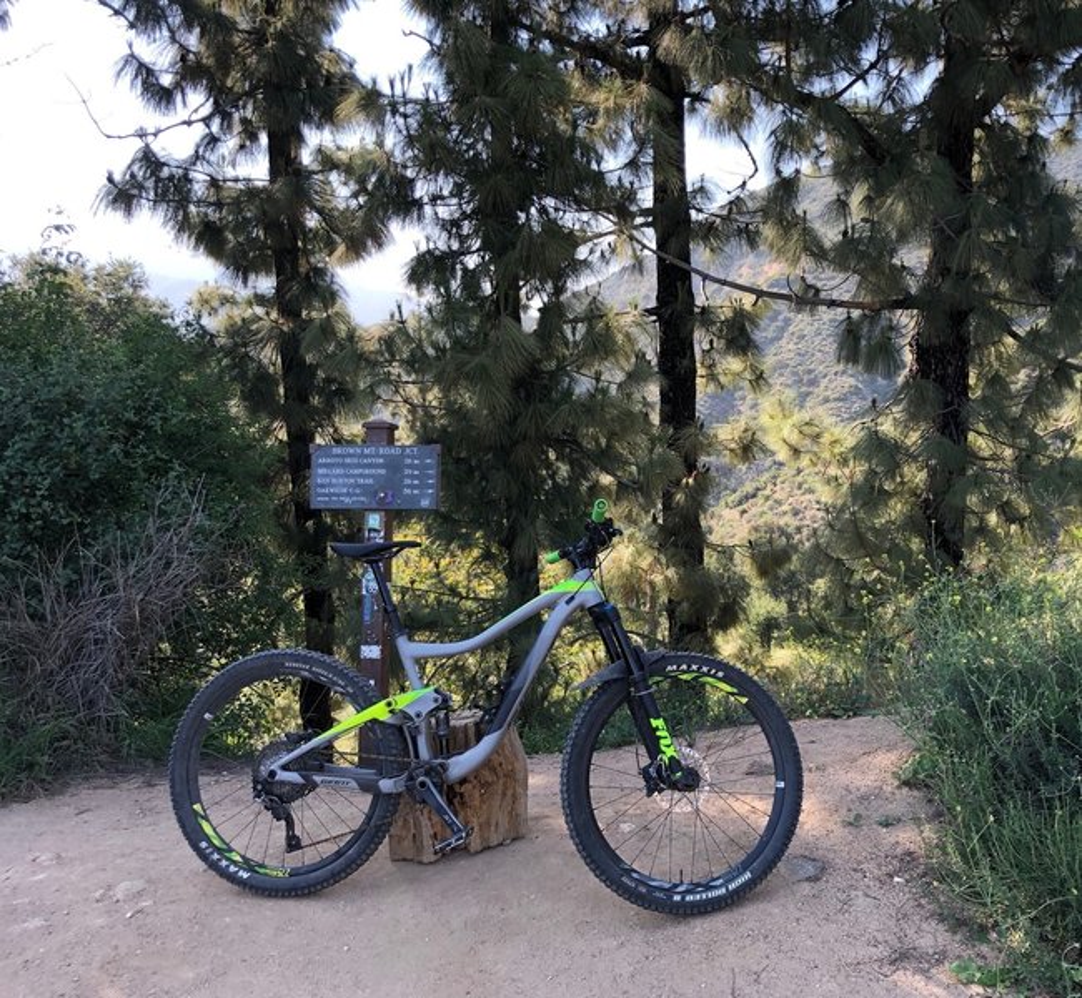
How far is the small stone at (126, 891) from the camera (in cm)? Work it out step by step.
Opposite edges: (111, 896), (145, 884)
Real size: about 13.3 cm
Size in pixels = sqrt((145 - 111)^2 + (896 - 884)^2) = 36 px
Focal length: about 910 px
Depth = focal length * real size / size in pixels = 910 * 13.3 / 36 = 336.2 cm
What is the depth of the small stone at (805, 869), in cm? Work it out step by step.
Opposite edges: (784, 867), (825, 868)
Real size: about 14.1 cm
Size in pixels = sqrt((825 - 784)^2 + (868 - 867)^2) = 41 px
Depth = focal length * real size / size in pixels = 910 * 14.1 / 41 = 313.0 cm
